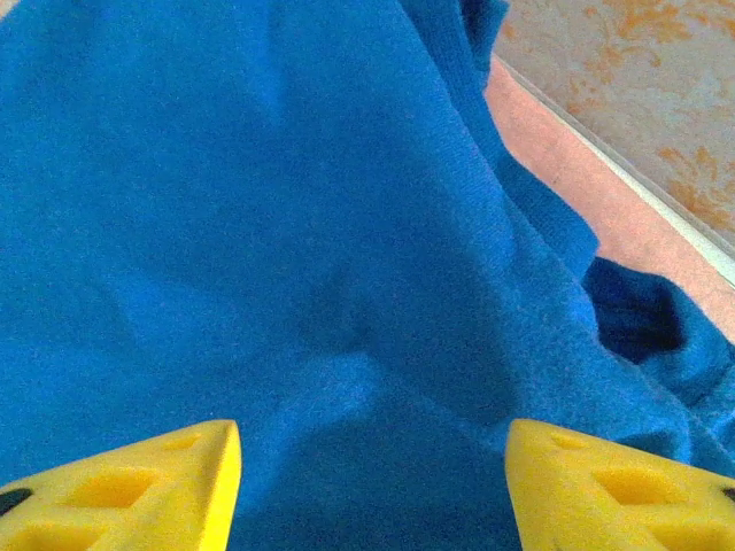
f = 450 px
Is the point at (176, 398) further away from the camera than the point at (575, 444)? Reply YES or NO.
=> YES
How far is the pink tee near (574, 177) from the point at (575, 444)?
=> 3.8 inches
the depth at the pink tee near (574, 177)?
=> 5.8 inches
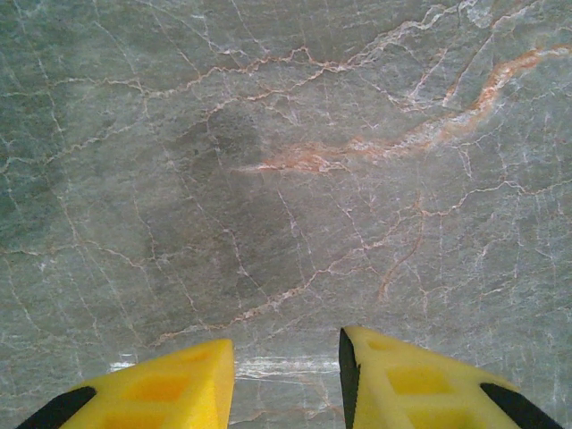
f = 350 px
How far is the table near (286, 178) from the point at (273, 356)?
=> 2.7 inches
the depth at the point at (544, 359)?
=> 6.4 inches
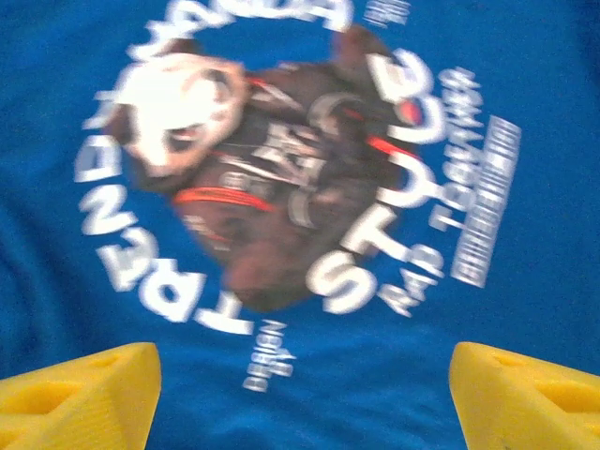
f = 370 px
How far is the panda graphic near (272, 178) from the point at (462, 368)?
=> 5.8 inches
the depth at the point at (433, 149)?
=> 8.1 inches
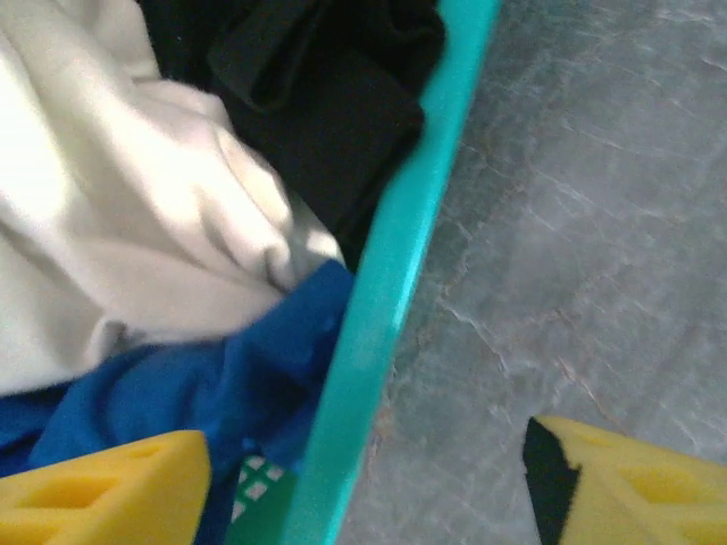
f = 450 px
How far is the point at (316, 500) from the point at (550, 185)?
=> 6.0 inches
the depth at the white garment near (115, 217)?
=> 4.3 inches
